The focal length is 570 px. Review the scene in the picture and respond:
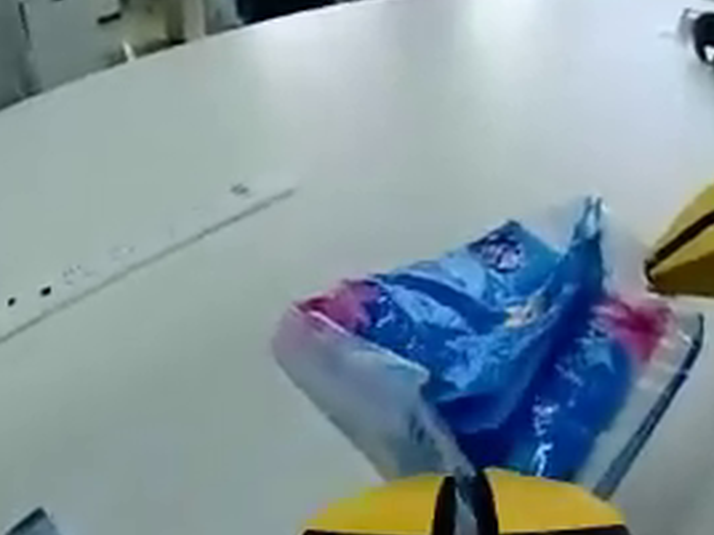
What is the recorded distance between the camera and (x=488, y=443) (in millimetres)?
139

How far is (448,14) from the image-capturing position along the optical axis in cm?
100.9

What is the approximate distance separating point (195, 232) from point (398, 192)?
0.18 meters

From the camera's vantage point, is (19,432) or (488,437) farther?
(19,432)

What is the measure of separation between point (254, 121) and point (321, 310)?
1.684 feet

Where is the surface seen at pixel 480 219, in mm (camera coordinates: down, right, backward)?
(-39, 100, -447)

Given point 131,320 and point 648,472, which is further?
point 131,320

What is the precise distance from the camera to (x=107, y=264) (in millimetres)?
432

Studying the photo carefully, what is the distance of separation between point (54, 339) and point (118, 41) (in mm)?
4407

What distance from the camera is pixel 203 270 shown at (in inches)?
16.45

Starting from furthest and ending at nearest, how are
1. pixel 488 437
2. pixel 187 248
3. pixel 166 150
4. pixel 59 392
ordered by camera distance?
pixel 166 150 → pixel 187 248 → pixel 59 392 → pixel 488 437

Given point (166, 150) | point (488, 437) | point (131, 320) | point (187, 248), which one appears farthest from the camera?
point (166, 150)

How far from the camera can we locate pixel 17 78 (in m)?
0.98

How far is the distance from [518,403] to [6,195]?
1.975 ft

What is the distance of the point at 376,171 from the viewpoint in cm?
51.8

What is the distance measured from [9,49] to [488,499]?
123.6cm

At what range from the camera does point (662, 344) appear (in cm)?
17.0

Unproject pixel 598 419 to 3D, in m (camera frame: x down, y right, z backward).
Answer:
(0.047, 0.072, -0.156)

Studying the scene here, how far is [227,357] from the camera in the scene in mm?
347

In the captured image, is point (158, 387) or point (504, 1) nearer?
point (158, 387)

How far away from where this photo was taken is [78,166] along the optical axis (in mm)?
580

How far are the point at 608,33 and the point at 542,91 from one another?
407 mm

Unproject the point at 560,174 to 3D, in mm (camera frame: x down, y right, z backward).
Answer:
(-87, 190, -497)
